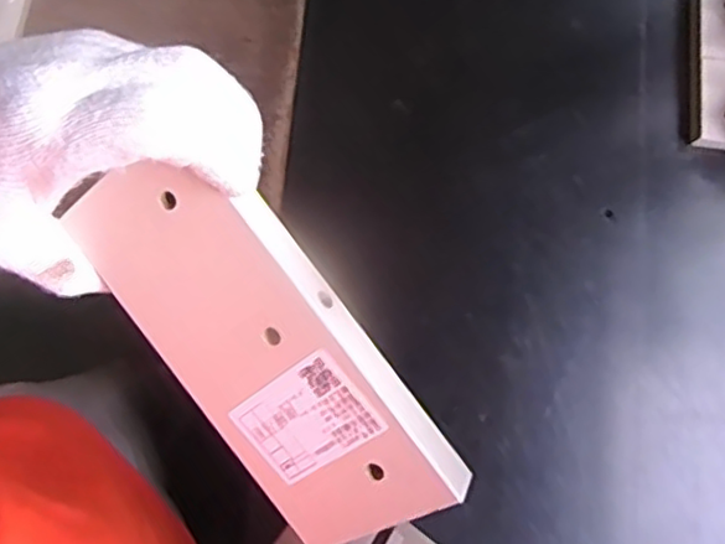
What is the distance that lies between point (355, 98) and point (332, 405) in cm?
46.7

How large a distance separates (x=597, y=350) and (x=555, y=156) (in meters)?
0.181

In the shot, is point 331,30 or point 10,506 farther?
point 331,30

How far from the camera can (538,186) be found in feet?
2.410

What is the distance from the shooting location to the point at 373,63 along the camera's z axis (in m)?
0.727

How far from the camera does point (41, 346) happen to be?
5.253ft

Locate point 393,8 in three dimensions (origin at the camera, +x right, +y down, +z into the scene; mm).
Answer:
(28, -255, 745)

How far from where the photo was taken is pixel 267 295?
0.294 m

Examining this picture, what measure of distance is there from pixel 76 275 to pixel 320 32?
1.596ft

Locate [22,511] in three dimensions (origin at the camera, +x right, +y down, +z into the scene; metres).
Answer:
(-0.173, 0.123, 0.374)

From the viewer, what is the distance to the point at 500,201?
2.361ft

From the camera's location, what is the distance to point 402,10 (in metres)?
0.746

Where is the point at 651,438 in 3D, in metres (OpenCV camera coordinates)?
(0.238, 0.139, 0.697)

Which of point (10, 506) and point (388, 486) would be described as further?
point (10, 506)

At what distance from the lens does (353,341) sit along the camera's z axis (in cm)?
29.8

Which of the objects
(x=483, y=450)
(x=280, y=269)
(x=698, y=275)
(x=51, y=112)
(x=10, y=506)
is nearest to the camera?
(x=51, y=112)

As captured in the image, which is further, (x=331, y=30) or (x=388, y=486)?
(x=331, y=30)

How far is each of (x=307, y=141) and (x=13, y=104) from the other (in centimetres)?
45.8

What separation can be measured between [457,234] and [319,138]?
6.04 inches

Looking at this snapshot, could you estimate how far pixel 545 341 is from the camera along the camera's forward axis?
699 mm

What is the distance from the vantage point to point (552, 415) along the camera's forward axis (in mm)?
691

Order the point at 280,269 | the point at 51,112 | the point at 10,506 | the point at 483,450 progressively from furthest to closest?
1. the point at 483,450
2. the point at 10,506
3. the point at 280,269
4. the point at 51,112

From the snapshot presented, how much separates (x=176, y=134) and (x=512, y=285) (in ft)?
1.596
